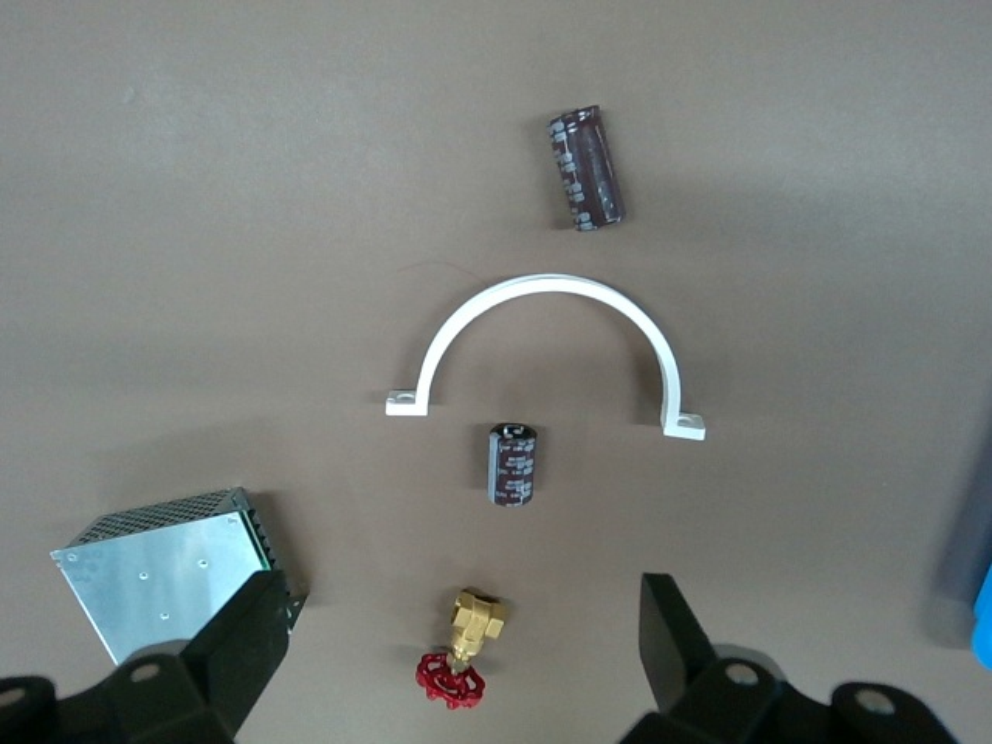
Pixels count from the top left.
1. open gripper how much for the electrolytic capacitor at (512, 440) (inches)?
1.1 inches wide.
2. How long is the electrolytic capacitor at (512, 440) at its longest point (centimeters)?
It comes to about 5.2 centimeters.
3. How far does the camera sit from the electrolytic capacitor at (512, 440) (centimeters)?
37.2 centimeters from the camera.
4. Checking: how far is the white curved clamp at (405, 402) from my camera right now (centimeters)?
Looks like 36.7 centimeters.
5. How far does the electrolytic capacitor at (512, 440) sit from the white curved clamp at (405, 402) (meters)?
approx 0.070 meters
